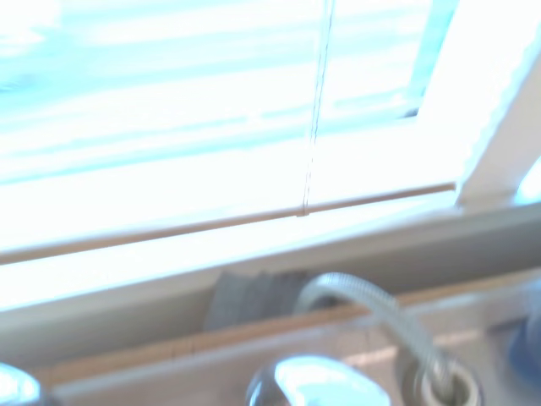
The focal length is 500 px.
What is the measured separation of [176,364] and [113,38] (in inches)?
8.27

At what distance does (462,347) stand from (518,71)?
20.8 centimetres

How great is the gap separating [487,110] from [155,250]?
0.314 m

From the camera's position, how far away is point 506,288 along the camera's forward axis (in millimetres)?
377

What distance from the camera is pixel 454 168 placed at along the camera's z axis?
1.545 ft

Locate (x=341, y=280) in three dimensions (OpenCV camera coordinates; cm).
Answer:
(4.5, 5.3, 36.2)

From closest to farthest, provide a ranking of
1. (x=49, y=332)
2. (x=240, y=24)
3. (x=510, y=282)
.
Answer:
(x=240, y=24) → (x=510, y=282) → (x=49, y=332)

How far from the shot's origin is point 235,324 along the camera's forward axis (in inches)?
19.97

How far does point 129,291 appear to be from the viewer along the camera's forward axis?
1.572 ft

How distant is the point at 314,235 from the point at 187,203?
13.0 cm

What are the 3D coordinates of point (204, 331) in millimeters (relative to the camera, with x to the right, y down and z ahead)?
(-74, 125, 509)

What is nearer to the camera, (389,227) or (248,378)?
(248,378)

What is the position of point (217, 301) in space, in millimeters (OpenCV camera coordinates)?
(-60, 96, 506)

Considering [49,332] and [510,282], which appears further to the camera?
[49,332]

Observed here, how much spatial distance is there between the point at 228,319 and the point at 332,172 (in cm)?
18.4

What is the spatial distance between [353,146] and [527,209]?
0.726 feet

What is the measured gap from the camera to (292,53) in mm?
332

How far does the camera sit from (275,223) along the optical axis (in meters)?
0.470

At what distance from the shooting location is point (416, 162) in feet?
1.514

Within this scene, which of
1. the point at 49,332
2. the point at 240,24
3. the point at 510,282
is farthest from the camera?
the point at 49,332

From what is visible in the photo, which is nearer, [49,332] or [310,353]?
[310,353]

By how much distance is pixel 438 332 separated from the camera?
0.351 m

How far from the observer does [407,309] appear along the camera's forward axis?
1.187 feet
